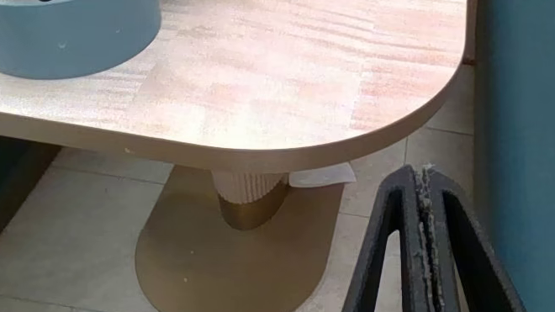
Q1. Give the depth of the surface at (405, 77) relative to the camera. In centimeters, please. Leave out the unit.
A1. 35.7

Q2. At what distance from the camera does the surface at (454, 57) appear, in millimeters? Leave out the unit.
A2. 373

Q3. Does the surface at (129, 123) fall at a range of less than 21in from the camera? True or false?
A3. true

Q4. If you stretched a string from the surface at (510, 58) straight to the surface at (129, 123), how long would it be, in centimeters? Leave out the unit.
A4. 76.3

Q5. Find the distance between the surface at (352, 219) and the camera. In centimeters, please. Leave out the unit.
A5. 116.4

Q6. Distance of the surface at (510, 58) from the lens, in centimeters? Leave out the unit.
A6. 90.2

